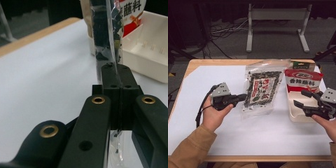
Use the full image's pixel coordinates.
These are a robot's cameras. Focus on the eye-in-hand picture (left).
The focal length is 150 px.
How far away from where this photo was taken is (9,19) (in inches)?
85.67

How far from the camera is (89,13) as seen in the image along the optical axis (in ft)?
1.049

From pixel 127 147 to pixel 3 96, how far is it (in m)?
0.231

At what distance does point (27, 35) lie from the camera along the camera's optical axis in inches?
75.79

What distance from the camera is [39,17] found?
7.668 ft

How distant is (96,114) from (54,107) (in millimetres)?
212

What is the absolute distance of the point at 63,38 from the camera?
0.455 m

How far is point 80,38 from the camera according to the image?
458 millimetres

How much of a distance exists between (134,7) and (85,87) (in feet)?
0.703

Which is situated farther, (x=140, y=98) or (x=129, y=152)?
(x=129, y=152)

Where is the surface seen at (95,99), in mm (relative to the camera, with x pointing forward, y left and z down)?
(79, -6, 8)

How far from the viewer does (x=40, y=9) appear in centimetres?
249.8

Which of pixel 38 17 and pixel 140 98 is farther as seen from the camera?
pixel 38 17

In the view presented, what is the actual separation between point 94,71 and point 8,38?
1.763 meters

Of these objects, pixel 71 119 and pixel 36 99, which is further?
pixel 36 99

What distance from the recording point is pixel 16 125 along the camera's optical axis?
24.8cm

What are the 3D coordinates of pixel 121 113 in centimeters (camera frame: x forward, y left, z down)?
(8.9, -2.3, 1.8)
